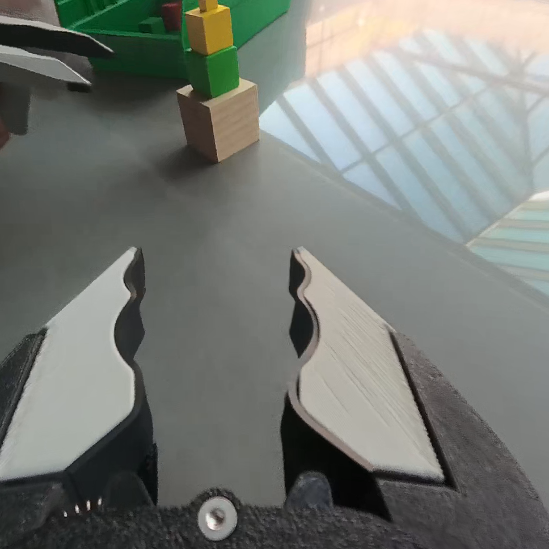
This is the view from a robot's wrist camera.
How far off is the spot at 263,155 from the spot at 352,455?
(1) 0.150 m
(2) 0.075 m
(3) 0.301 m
3
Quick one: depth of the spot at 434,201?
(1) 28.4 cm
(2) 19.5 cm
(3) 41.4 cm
1
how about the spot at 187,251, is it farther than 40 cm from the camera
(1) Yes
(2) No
2
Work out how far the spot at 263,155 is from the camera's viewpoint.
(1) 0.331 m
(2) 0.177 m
1
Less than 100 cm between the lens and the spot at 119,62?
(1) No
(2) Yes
2
